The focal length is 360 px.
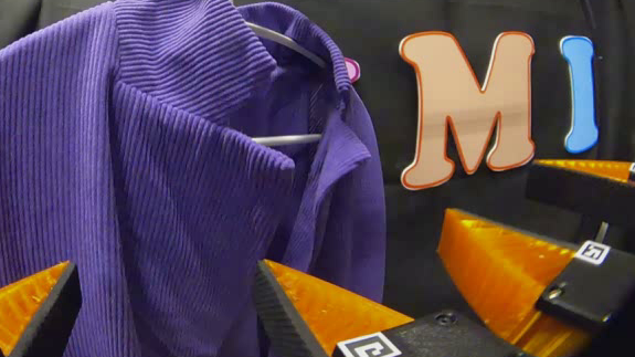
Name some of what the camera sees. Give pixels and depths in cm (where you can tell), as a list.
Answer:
- white hanger (284,42)
- purple ribbed shirt (135,199): 16.6 cm

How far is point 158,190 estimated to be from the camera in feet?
0.56

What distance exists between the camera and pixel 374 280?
38.4 cm

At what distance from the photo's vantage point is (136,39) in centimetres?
15.4

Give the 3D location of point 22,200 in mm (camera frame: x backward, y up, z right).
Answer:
(-125, -20, -135)

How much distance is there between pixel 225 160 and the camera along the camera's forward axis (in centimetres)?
18.0

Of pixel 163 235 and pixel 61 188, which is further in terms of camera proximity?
pixel 163 235

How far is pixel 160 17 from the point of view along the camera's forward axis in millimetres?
164

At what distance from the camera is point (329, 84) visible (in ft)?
0.96

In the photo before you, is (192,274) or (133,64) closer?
(133,64)

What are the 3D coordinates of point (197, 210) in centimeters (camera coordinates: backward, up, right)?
(-19.3, -2.2, -6.7)

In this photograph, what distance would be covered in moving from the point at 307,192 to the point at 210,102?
0.479 feet

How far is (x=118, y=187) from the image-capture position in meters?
0.16

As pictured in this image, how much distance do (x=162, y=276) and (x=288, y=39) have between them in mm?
213

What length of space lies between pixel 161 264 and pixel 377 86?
476mm

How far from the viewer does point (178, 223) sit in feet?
0.61

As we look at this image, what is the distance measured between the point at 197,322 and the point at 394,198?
0.46 meters
